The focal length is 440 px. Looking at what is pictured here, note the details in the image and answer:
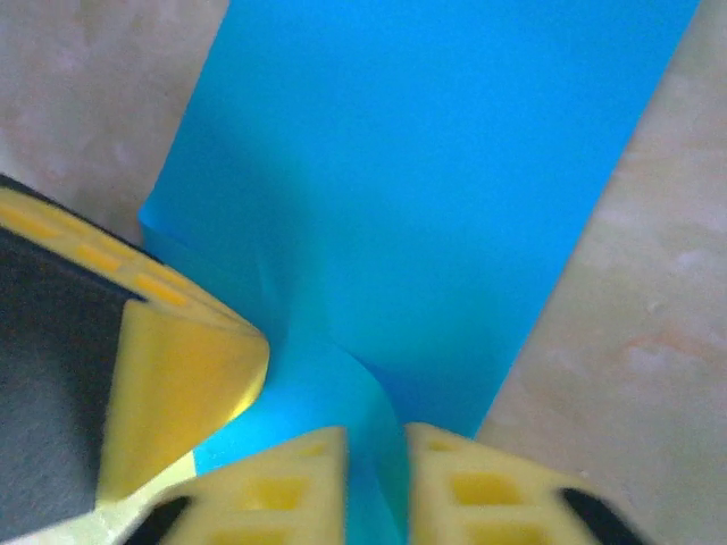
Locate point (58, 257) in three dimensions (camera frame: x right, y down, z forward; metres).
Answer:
(-0.046, -0.002, 0.065)

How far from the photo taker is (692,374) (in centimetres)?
8.2

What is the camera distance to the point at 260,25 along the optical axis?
11.0cm

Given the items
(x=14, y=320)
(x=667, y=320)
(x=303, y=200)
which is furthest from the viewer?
(x=303, y=200)

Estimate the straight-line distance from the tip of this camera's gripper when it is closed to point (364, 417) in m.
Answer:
0.008

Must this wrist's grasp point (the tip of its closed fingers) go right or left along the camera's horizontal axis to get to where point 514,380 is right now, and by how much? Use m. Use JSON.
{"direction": "right", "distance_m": 0.029}

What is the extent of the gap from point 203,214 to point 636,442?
109 mm

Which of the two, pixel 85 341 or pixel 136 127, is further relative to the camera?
pixel 136 127

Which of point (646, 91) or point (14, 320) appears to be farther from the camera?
point (646, 91)

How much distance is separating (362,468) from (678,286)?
2.94 inches

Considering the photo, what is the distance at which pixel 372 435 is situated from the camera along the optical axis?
9.9cm

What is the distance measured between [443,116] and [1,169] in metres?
0.14

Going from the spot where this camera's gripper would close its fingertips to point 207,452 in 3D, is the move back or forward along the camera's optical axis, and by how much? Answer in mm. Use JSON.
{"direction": "forward", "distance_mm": 18}

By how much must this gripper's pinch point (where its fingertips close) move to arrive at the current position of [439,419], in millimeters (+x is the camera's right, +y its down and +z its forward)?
(14, -5, 2)

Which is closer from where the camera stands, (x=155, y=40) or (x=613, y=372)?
(x=613, y=372)

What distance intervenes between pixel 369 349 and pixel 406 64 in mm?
65

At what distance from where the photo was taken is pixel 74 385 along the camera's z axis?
0.217 feet

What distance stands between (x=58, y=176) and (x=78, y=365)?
89 millimetres

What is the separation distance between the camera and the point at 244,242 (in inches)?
4.32

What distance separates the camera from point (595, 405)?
3.42 inches

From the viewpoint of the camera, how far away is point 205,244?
0.11 metres

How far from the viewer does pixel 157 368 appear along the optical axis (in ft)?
0.24

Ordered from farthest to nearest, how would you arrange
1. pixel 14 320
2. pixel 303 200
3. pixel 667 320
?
1. pixel 303 200
2. pixel 667 320
3. pixel 14 320

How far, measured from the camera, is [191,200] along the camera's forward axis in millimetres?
115

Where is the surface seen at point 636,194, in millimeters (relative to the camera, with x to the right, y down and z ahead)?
(53, -15, 86)

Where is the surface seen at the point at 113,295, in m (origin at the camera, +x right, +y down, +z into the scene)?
(-0.038, 0.003, 0.066)

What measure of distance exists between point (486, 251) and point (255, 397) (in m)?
0.06
